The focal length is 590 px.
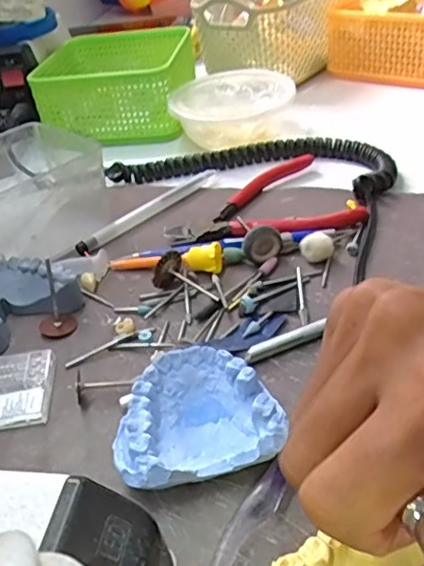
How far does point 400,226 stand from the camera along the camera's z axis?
0.377m

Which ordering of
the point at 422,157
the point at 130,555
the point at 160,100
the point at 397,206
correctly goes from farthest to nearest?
the point at 422,157
the point at 160,100
the point at 397,206
the point at 130,555

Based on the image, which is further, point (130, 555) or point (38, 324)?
point (38, 324)

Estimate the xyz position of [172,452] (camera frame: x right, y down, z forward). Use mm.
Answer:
(-16, 70, 245)

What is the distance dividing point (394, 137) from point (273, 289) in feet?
1.187

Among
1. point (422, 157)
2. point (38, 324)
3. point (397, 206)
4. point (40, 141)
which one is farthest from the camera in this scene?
point (422, 157)

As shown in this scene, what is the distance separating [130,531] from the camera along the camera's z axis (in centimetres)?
17.4

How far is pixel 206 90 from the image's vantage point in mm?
504

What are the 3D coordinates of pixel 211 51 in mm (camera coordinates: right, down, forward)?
(0, -225, 576)

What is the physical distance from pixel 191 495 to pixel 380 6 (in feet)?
1.669

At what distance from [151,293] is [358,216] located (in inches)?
5.60

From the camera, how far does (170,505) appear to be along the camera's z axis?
0.240 metres

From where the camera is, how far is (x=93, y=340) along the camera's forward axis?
1.060ft

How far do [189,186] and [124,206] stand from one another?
5.0 cm

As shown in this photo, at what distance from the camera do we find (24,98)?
1.764ft

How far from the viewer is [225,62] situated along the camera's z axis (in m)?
0.575

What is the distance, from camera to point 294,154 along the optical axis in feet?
1.542

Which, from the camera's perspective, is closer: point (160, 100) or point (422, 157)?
point (160, 100)

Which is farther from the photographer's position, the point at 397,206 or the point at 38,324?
the point at 397,206

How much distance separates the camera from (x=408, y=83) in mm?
559

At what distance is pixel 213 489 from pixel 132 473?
0.035 m

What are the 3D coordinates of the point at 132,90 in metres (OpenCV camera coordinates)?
(-0.067, -0.162, 0.498)

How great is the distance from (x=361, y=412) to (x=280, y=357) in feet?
0.457
